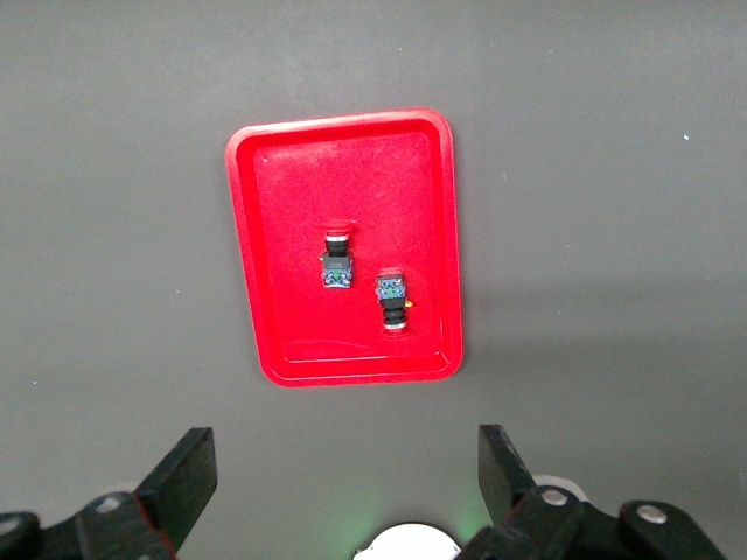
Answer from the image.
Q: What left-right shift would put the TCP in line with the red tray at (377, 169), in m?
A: Right by 0.010 meters.
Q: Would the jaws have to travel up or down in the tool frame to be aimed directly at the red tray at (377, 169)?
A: Up.
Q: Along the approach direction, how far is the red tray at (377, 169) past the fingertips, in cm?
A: ~40.0 centimeters.
